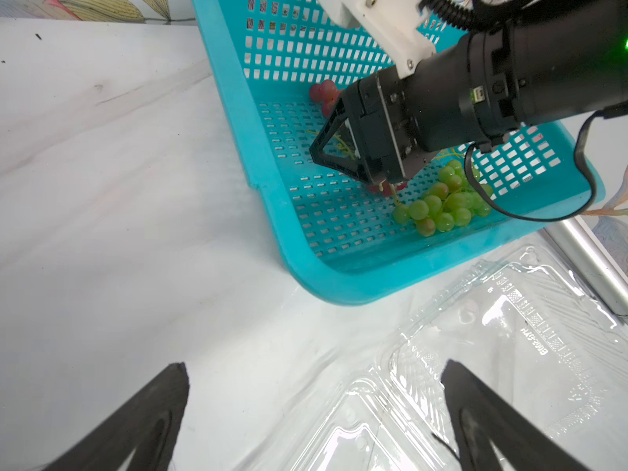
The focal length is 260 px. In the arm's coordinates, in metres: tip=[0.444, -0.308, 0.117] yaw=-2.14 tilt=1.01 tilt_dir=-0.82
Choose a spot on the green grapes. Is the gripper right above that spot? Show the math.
Green grapes: pixel (437, 203)
Where the gripper would land: (262, 380)
Offset right in the image ≈ 0.151 m
Offset up in the image ≈ 0.145 m
Image right, in the arm's axes = (cos(yaw), sin(yaw)) = (cos(-2.14), sin(-2.14)) = (-0.539, -0.842)
Image up, in the arm's axes = (-sin(yaw), cos(yaw)) = (0.842, -0.539)
Move = offset right * image right + offset up * image up = 0.151 * (-0.539, -0.842) + 0.145 * (0.842, -0.539) = (0.041, -0.205) m
Target = tip + move = (0.444, -0.308) + (0.041, -0.205) = (0.485, -0.513) m
Length of the move = sqrt(0.041^2 + (-0.205)^2) = 0.209 m
Lined up (within 0.02 m)? 0.209 >= 0.02, so no
